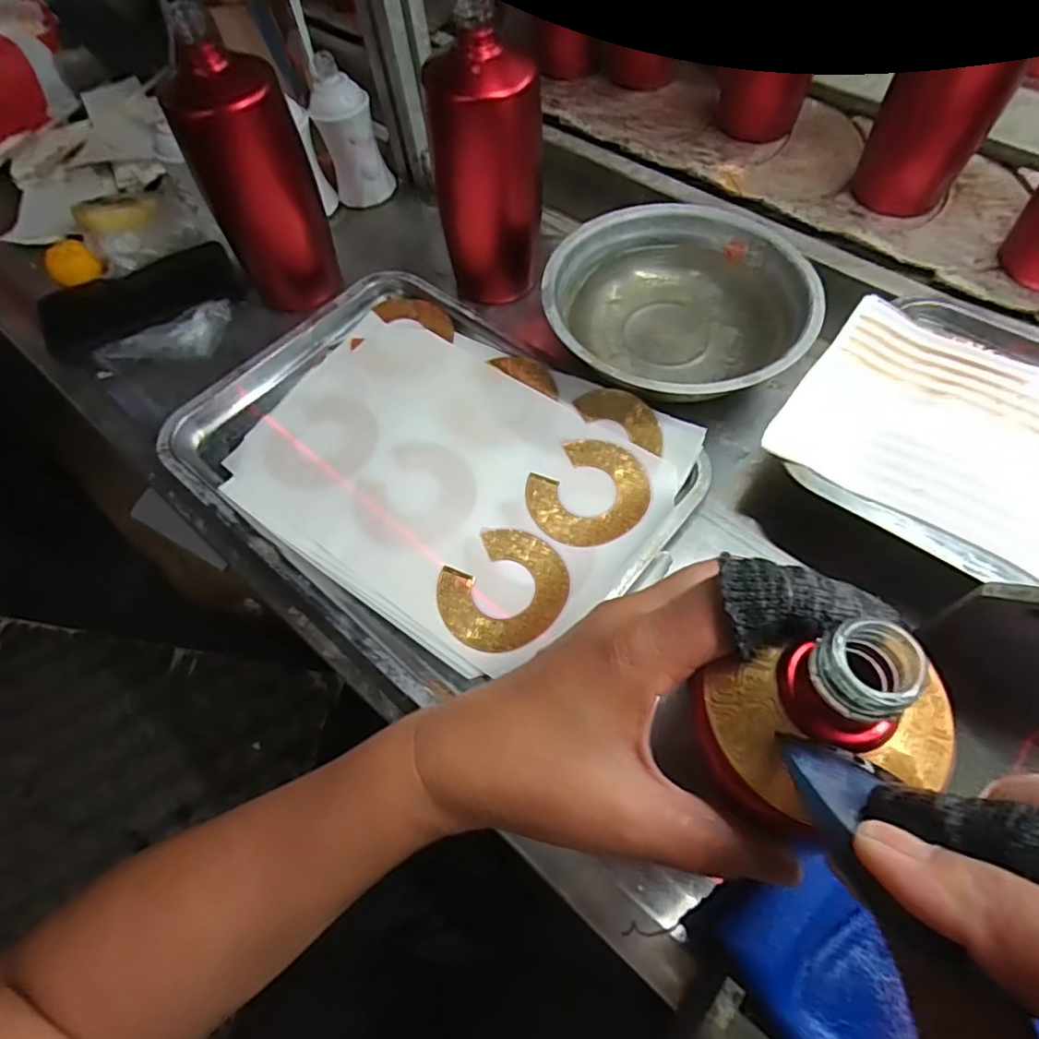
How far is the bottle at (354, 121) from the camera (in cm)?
57.1
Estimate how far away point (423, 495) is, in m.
0.43
